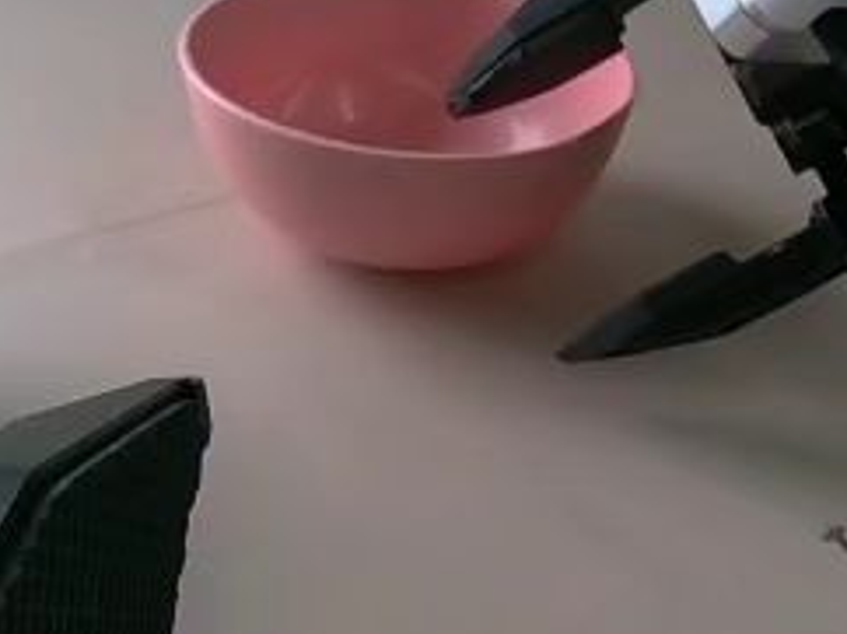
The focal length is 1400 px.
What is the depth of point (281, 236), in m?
0.394
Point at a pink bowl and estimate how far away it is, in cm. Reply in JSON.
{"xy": [320, 75], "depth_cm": 43.4}
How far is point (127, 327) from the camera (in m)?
0.353
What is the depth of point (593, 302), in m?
0.393
